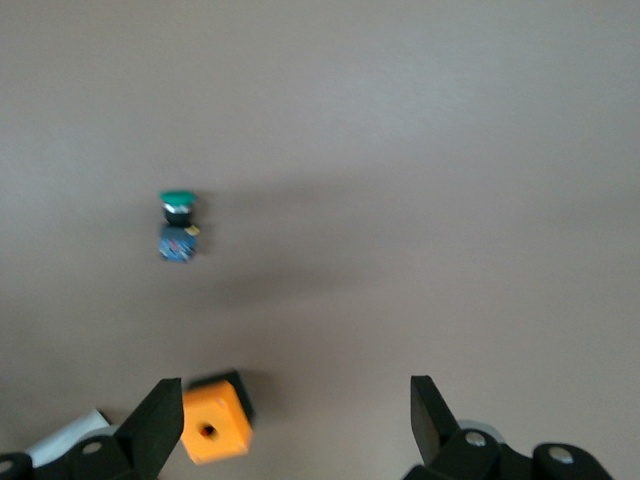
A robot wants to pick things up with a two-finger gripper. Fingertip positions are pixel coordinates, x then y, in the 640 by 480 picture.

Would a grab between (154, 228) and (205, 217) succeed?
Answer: Yes

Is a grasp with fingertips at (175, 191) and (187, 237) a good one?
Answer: No

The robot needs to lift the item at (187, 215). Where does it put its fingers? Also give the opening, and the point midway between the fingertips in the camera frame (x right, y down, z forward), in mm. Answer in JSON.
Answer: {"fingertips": [[157, 224], [206, 227]], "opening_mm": 60, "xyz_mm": [-167, -19, 459]}

